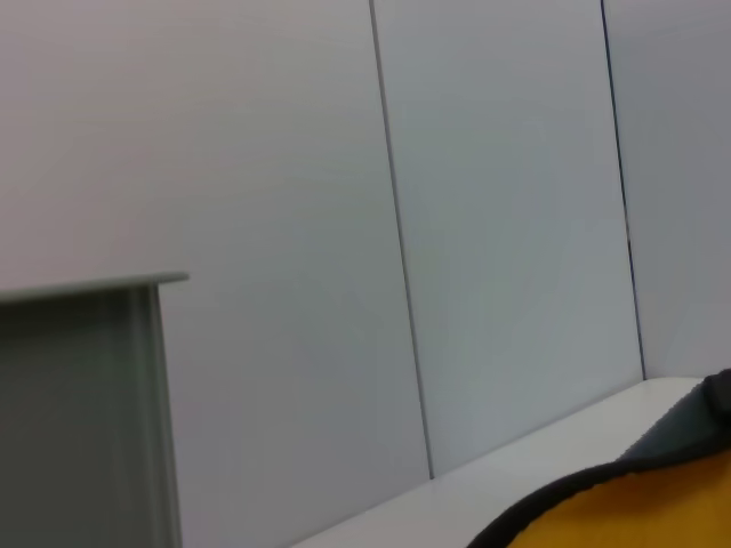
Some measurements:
[request] Depth check: is the spot at pixel 610,312 in front of the pale grey panelled wall at 284,172 from the camera's point of view?
A: Yes B: No
[reply] B
[request] Does the camera see the spot at pixel 34,54 from a shorter distance than the spot at pixel 490,232?
A: No B: Yes
[reply] B
[request] The spot at pixel 296,349 is how far from the pale grey panelled wall at 284,172?
A: 9.6 cm B: 14.5 cm
[reply] B
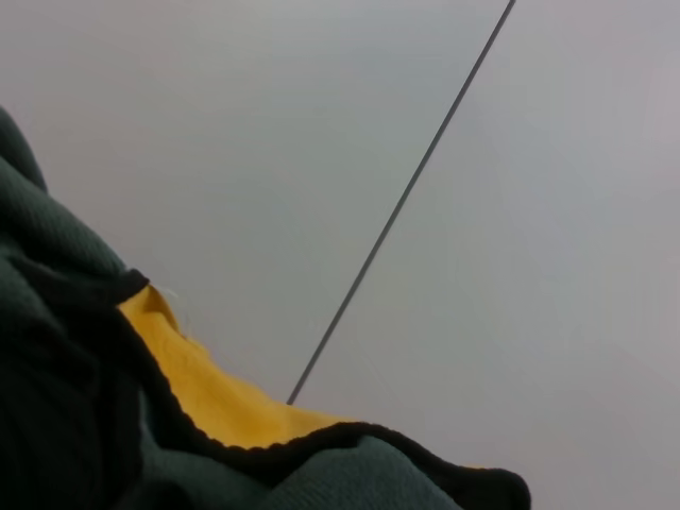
[request] The spot at pixel 529,75 is how far from the spot at pixel 362,197?
A: 7.9 cm B: 14.9 cm
[reply] B
